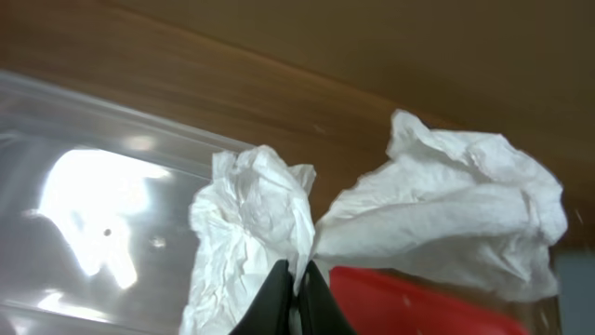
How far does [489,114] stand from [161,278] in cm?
47.8

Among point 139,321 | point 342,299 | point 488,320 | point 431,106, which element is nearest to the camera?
point 139,321

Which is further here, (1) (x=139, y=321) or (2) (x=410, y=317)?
(2) (x=410, y=317)

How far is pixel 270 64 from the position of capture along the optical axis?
0.423 meters

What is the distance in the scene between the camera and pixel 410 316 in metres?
0.342

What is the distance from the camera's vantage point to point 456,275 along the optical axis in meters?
0.130

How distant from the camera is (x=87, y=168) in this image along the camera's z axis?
32.4 centimetres

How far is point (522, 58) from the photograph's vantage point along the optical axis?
1.116 ft

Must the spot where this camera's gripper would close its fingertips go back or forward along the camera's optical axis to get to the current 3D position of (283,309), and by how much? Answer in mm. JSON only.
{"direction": "back", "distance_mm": 30}

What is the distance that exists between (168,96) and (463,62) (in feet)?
1.200

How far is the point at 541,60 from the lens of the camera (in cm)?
33.8

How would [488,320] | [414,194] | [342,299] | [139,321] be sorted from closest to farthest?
[414,194] → [139,321] → [342,299] → [488,320]

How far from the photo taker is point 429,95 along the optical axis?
427 mm

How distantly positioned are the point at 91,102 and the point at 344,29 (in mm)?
312

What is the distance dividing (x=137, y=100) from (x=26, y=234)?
0.589 ft

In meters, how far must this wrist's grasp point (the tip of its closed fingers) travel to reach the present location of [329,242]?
0.015

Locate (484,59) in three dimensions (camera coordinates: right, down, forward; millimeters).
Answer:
(220, -129, 353)

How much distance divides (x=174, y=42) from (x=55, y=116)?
0.552ft

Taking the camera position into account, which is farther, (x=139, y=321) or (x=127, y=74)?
(x=127, y=74)

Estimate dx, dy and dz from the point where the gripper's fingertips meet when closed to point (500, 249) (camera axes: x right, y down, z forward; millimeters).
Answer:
(85, 0, 28)

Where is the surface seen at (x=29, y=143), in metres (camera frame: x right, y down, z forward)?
(-0.292, -0.027, 0.324)

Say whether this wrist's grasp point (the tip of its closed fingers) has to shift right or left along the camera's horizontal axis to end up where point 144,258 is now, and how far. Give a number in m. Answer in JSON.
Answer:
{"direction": "left", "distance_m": 0.157}

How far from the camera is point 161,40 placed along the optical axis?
400mm

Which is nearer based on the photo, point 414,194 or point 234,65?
point 414,194

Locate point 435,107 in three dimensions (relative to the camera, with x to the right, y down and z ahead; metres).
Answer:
(0.205, -0.091, 0.448)

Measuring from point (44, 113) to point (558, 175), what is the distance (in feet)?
2.321

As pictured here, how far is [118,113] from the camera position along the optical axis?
0.355m
